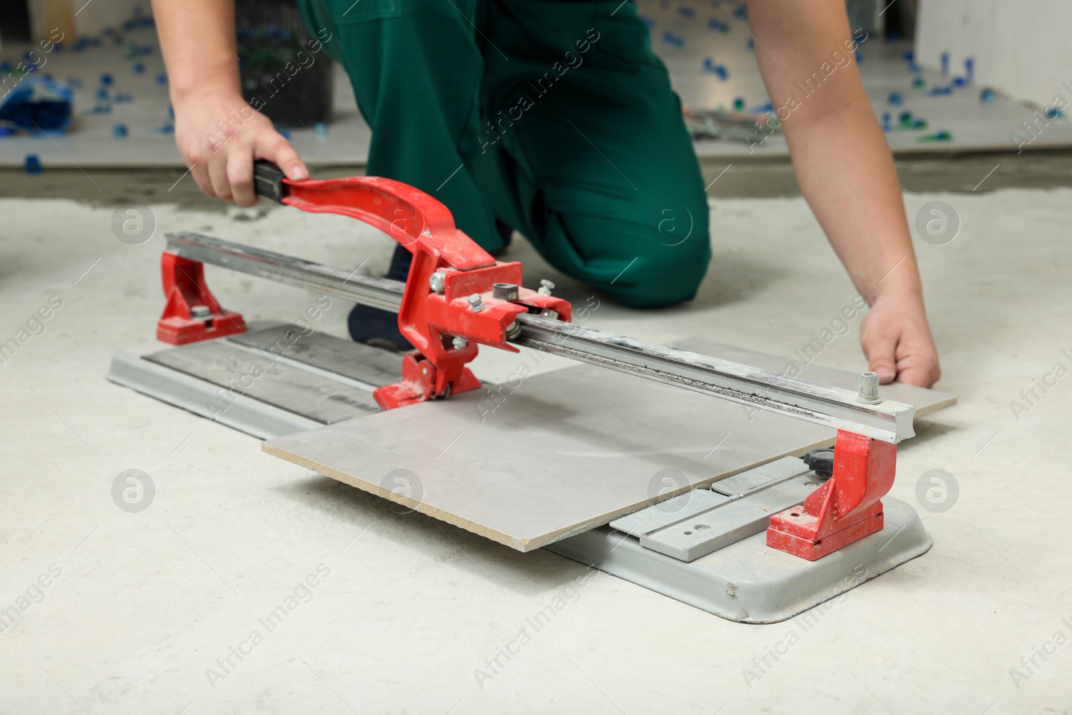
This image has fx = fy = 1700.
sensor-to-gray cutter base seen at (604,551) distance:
1.34 m
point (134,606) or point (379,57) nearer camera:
point (134,606)
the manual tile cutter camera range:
1.44 m
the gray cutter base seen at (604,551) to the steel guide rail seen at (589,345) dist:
0.18 m
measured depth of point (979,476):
1.51 m
